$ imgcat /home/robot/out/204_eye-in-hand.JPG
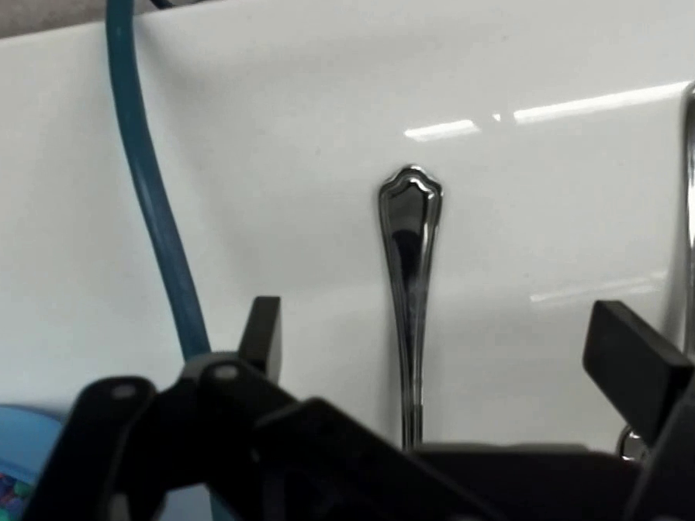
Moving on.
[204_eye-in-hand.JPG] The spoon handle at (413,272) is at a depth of 23.2 centimeters.
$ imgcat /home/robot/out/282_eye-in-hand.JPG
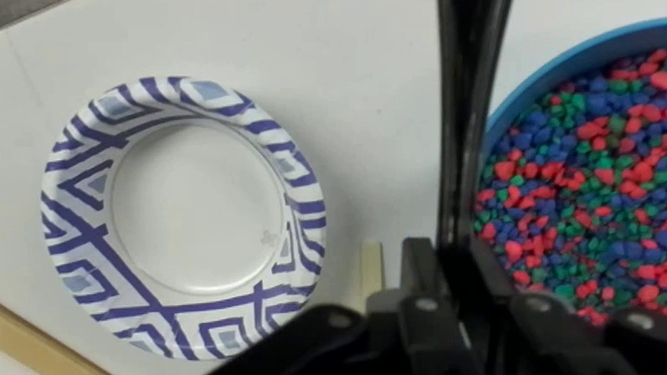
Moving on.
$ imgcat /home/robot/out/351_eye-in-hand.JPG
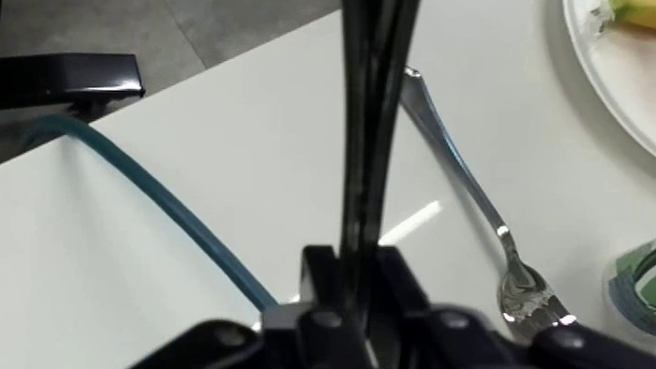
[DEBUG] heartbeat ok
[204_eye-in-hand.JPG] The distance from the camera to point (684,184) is 23.5 centimeters.
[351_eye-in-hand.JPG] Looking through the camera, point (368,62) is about 13.8 centimeters away.
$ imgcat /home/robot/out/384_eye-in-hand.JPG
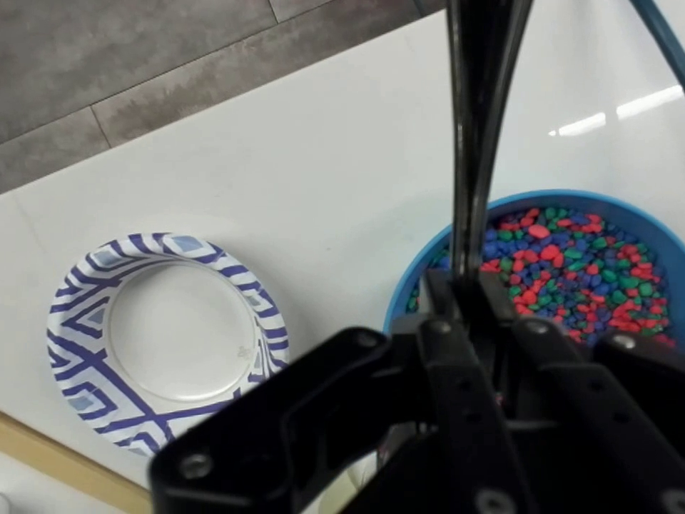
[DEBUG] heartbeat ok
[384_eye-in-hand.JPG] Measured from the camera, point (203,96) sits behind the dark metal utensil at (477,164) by 102.5 centimeters.
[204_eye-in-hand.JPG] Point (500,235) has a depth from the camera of 23.3 centimeters.
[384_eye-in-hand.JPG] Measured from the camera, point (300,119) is 32.0 centimeters away.
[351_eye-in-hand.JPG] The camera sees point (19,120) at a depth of 117.3 centimeters.
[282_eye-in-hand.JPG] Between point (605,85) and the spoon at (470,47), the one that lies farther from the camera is point (605,85).
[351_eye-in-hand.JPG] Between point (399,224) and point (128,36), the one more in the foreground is point (399,224).
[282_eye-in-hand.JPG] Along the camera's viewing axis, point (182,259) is 34.9 centimeters out.
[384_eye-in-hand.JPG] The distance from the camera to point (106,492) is 38.6 centimeters.
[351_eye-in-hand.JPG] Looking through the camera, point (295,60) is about 42.3 centimeters away.
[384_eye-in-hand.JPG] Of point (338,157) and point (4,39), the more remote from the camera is point (4,39).
